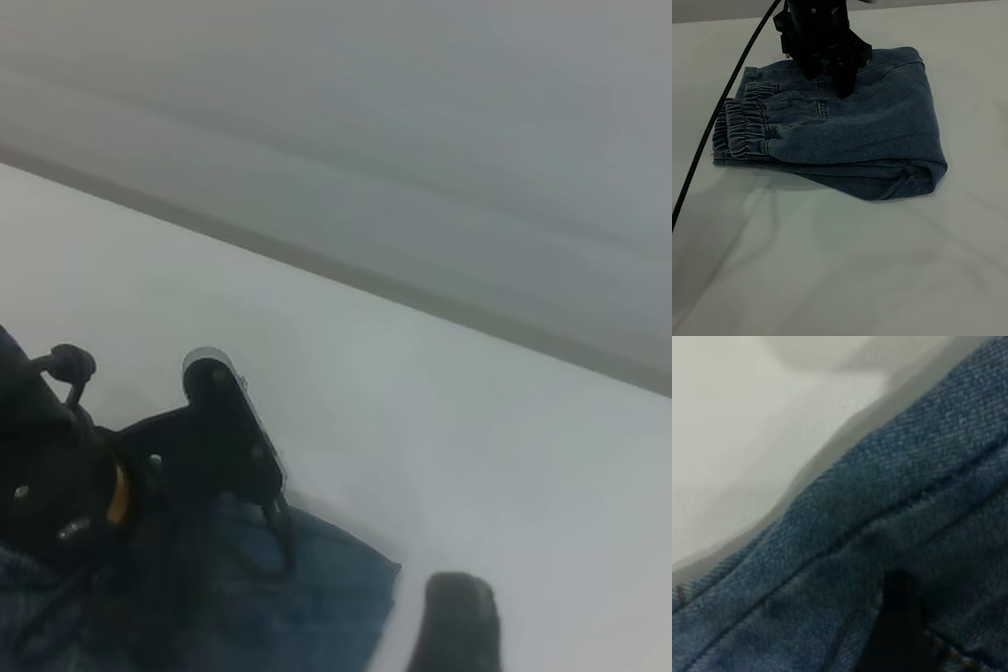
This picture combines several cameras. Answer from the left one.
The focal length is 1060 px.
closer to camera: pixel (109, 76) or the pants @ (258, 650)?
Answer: the pants @ (258, 650)
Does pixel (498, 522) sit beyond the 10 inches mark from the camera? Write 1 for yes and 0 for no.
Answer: 1
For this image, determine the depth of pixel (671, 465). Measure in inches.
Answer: 25.8 inches
